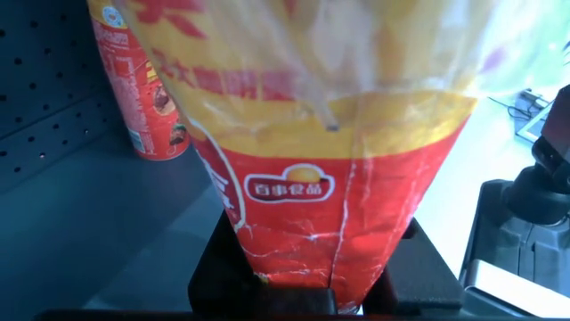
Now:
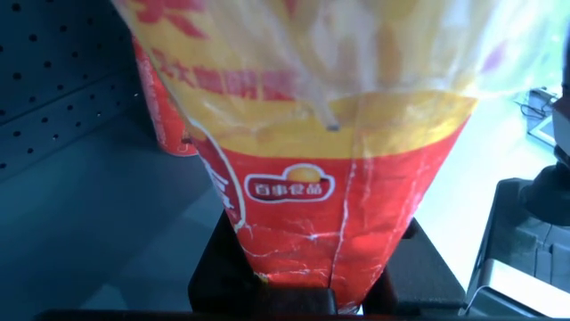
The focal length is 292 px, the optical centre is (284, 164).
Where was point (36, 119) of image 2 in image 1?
[22, 138]
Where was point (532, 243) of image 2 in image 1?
[515, 242]
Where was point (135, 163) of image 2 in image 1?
[122, 178]
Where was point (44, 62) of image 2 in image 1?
[30, 84]
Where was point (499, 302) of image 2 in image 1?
[486, 302]
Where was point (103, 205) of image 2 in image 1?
[90, 220]
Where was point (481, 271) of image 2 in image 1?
[467, 271]
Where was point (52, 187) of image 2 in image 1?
[39, 205]
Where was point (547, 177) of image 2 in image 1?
[526, 178]
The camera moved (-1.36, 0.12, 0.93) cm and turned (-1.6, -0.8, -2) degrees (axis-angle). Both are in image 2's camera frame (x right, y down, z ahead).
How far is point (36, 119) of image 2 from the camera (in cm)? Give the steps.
Match in image 1: (22, 138)
Lens distortion: small
Without the rotation = (22, 138) rotated by (1.6, 0.8, 2) degrees = (30, 121)
Shift in x = 30 - 36 = -6 px, too small to triangulate
Estimated depth ≈ 25.2 cm
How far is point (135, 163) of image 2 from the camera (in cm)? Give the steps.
Match in image 1: (122, 178)
Lens distortion: small
Without the rotation = (122, 178) rotated by (1.6, 0.8, 2) degrees = (127, 164)
Shift in x = 127 - 135 = -8 px, too small to triangulate
Estimated depth ≈ 29.5 cm
